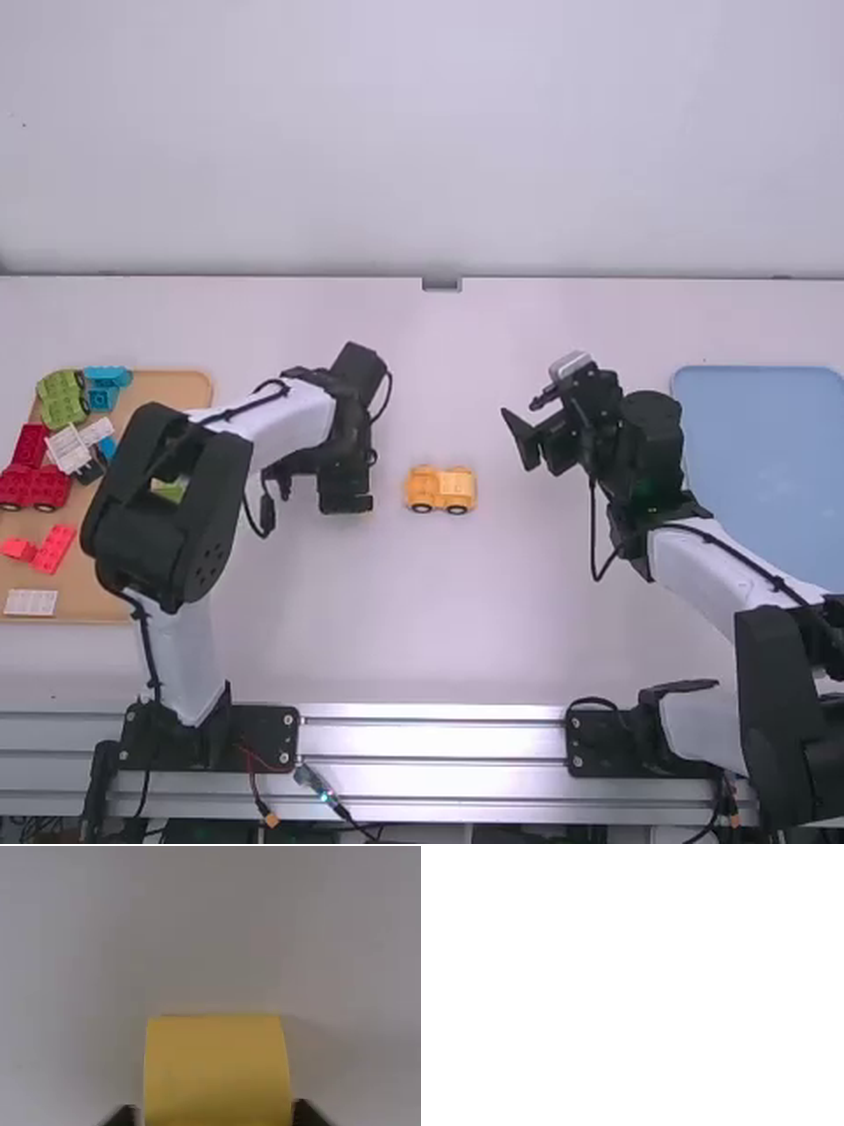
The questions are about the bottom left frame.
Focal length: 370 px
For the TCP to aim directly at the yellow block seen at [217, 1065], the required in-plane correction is 0.0 cm right and 2.4 cm up.
